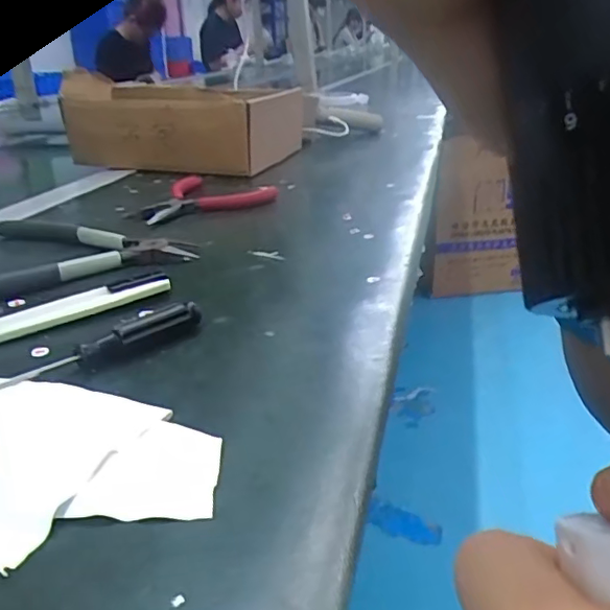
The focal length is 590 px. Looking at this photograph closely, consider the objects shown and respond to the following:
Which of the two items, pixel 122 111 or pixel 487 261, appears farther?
pixel 487 261

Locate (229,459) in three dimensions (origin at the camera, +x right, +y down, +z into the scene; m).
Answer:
(-0.025, 0.051, 0.196)

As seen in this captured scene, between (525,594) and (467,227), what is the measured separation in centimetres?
192.9

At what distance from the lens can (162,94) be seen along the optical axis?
564mm

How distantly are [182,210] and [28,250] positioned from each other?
0.375ft

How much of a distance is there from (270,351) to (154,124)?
1.291 feet

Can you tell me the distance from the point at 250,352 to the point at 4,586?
132mm

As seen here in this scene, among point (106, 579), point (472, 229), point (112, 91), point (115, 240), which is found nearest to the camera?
point (106, 579)

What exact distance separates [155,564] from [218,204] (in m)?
0.35

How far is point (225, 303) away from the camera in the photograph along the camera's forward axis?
30.7 centimetres

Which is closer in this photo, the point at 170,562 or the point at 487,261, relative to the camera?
the point at 170,562

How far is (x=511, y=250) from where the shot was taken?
6.252 feet

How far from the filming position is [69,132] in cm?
61.0

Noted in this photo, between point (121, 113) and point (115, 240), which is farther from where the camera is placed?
point (121, 113)

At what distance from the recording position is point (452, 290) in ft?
6.37

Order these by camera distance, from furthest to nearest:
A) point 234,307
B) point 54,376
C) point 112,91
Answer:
point 112,91 → point 234,307 → point 54,376

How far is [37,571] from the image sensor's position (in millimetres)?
154

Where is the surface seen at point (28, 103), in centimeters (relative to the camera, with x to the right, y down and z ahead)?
(-63.9, -46.5, 136.6)

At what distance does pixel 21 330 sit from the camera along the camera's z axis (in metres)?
0.27

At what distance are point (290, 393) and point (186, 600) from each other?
98mm

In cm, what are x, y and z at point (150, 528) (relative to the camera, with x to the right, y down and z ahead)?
(-4.4, 6.3, 16.8)

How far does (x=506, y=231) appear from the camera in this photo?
1876 mm

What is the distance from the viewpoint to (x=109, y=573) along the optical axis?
0.15m
